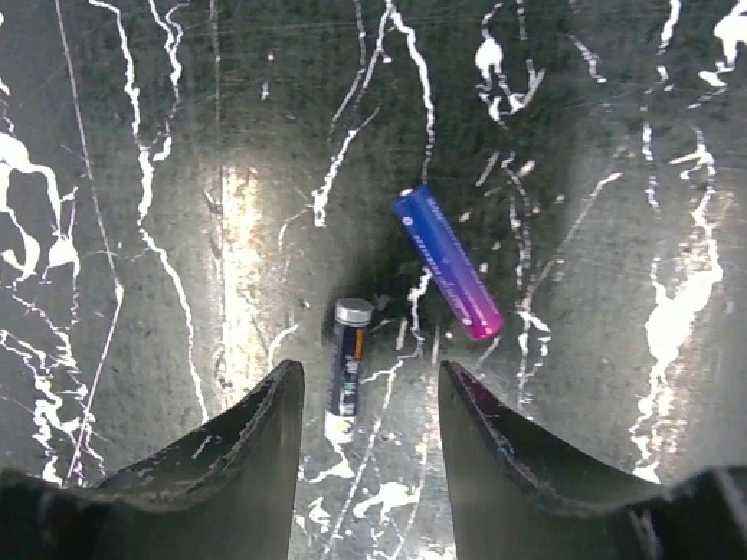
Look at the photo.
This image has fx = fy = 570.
**If I'm looking through this camera, how far away is the blue-purple battery @ x=446, y=261? Reply in plain English.**
About 0.144 m.

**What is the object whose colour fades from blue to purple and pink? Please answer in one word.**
Battery

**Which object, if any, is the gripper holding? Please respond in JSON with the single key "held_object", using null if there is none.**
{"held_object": null}

**how far away is the dark battery @ x=349, y=367 from the camera in this shot
Reply in plain English.**
About 0.157 m.

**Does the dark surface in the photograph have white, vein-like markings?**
Yes, it does.

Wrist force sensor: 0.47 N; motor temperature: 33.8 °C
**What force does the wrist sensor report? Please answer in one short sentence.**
The wrist force sensor reports 0.47 N.

